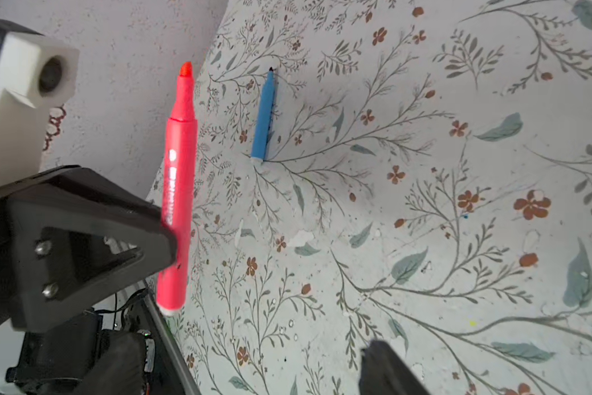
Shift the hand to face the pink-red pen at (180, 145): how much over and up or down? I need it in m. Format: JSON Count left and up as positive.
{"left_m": 0.031, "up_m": 0.007}
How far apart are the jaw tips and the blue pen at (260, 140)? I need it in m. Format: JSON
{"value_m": 0.357}
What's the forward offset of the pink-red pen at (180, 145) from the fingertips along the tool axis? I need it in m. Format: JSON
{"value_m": 0.098}
